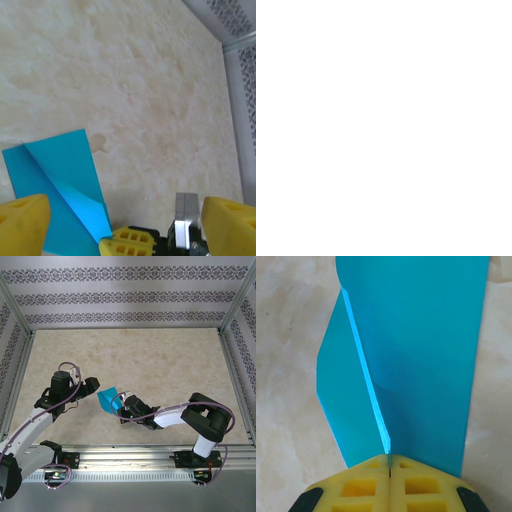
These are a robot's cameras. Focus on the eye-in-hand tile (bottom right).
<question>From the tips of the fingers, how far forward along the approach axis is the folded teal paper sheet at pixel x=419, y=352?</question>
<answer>0.04 metres in the pointing direction.</answer>
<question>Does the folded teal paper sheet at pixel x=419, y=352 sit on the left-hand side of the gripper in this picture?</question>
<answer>no</answer>
